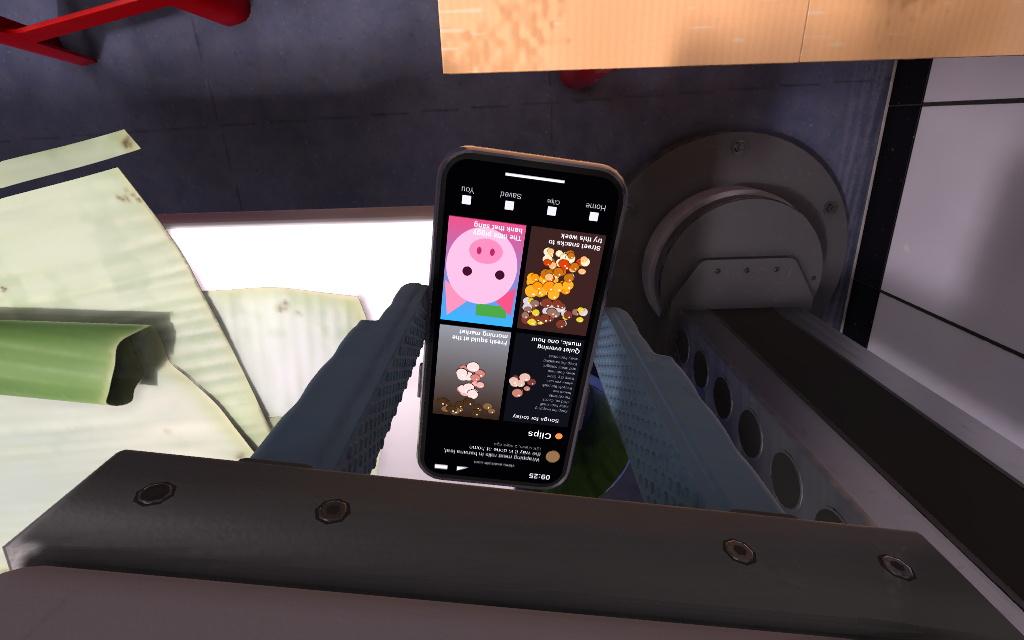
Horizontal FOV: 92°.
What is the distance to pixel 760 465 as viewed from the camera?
1.922ft

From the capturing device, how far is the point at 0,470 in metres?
0.287

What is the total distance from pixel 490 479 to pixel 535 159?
5.65 inches

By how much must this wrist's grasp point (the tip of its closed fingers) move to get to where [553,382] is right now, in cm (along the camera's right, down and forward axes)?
(1.7, 2.6, 0.2)

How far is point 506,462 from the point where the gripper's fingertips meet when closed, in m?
0.067

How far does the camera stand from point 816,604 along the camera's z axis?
0.065 m

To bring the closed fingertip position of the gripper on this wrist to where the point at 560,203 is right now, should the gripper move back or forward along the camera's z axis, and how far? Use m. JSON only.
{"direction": "back", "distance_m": 0.026}

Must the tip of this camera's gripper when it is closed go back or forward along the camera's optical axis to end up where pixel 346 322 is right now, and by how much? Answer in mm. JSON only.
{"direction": "forward", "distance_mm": 47}

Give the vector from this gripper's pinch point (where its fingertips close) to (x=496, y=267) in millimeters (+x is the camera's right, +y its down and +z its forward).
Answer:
(-7, -21, -17)

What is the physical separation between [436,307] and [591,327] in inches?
2.50

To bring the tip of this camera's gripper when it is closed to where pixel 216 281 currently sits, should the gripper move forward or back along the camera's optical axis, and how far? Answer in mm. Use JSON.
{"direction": "forward", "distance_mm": 40}

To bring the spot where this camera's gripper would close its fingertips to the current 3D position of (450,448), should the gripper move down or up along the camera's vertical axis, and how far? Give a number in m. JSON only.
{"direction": "down", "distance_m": 0.057}

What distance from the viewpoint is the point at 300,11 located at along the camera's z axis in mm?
823

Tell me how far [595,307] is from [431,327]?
67 mm

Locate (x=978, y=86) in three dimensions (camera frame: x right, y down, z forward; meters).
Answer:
(0.672, -0.336, 0.708)

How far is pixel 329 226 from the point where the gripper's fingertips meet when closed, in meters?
0.105

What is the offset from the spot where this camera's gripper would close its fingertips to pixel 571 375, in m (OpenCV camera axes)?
(0.025, 0.023, 0.001)

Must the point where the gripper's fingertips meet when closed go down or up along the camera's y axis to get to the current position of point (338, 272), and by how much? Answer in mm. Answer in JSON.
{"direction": "up", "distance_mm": 25}

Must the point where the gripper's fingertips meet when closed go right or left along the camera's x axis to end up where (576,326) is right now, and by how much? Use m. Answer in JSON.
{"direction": "right", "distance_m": 0.026}

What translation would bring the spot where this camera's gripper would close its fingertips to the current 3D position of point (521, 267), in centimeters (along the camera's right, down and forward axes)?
(0.3, -2.1, -1.7)
